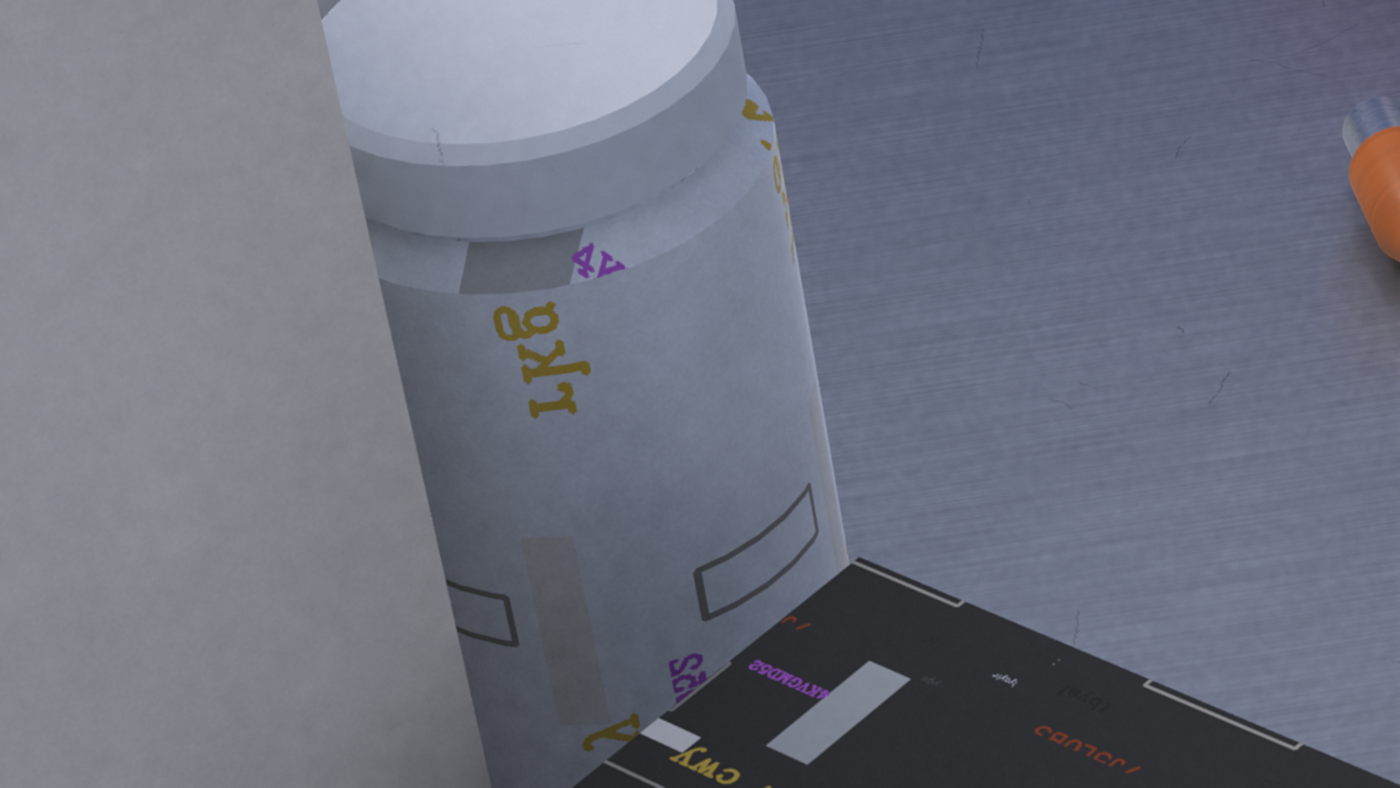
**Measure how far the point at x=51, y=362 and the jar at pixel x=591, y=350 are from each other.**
approximately 8.6 centimetres

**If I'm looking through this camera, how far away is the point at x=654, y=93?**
approximately 72.5 centimetres

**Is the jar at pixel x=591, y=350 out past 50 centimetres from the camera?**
yes

